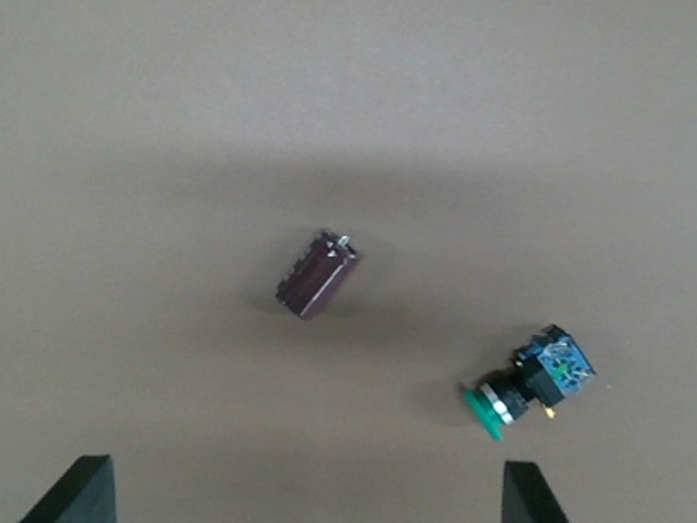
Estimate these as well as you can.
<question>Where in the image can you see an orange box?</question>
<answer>Orange box not found</answer>
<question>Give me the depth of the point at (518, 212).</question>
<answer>Approximately 16.6 in</answer>
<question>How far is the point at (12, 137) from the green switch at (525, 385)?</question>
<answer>Approximately 14.1 in</answer>
